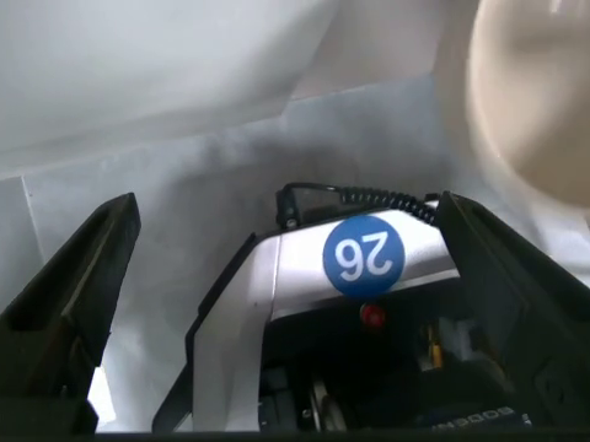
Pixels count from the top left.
In this photo, of the surface at 208,92 and the surface at 557,161, the one closer to the camera is the surface at 557,161.
From where the picture was taken, the pale bowl at 557,100 is about 25 cm away.
Seen from the camera, the surface at 379,311 lies at a depth of 47 cm.
The distance between the lens and the surface at 334,255 is 46 cm.
Looking through the camera, the surface at 205,222 is about 68 cm away.
Measured from the camera, the surface at 419,124 is 73 cm away.
